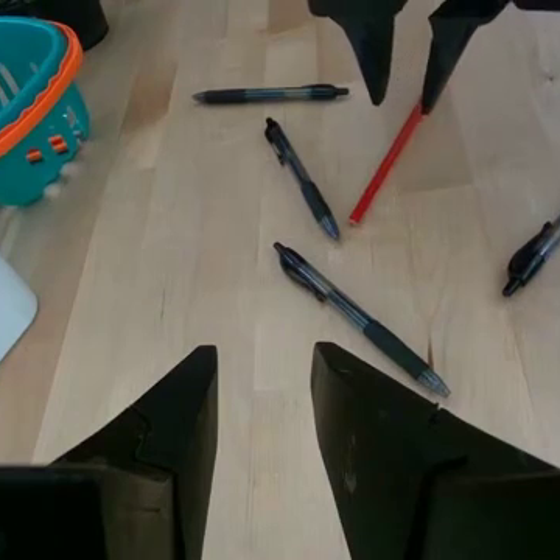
the pencil at <388, 159> along-axis offset from the fingertips: 27 cm
Gripper-view vertical move to the pencil at <388, 159>: up
the pencil at <388, 159> sideways distance from gripper: right 12 cm
